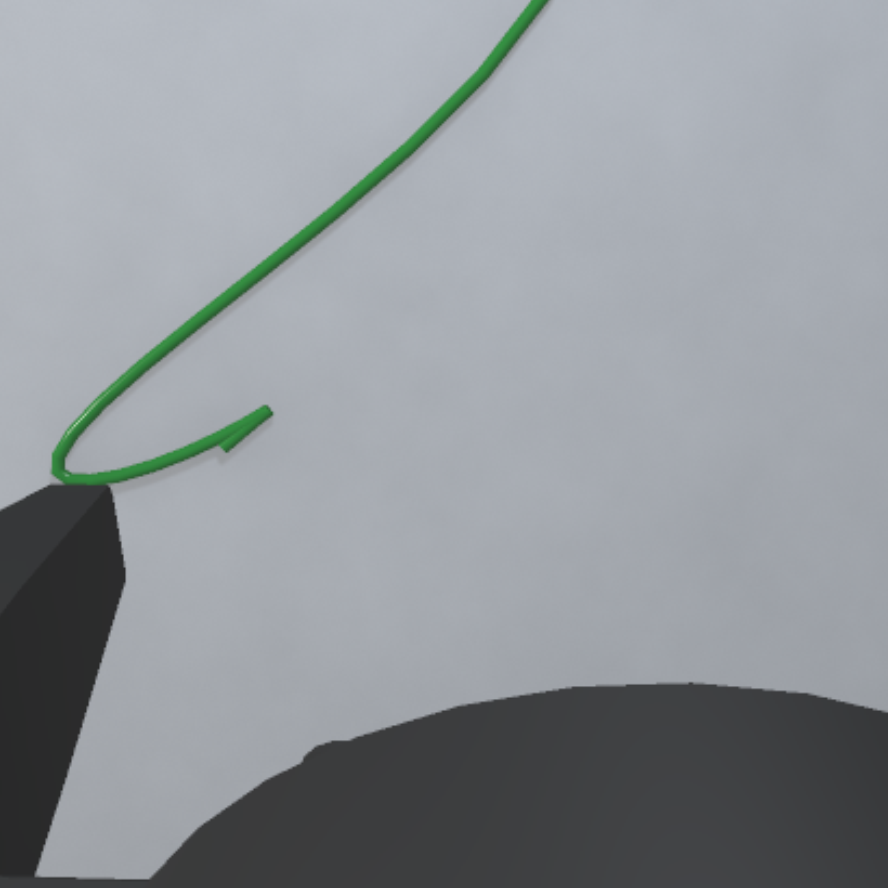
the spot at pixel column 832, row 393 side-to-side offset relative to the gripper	right: 11.8 cm
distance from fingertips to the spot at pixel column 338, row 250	24.5 cm
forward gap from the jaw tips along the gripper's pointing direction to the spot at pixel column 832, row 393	22.6 cm
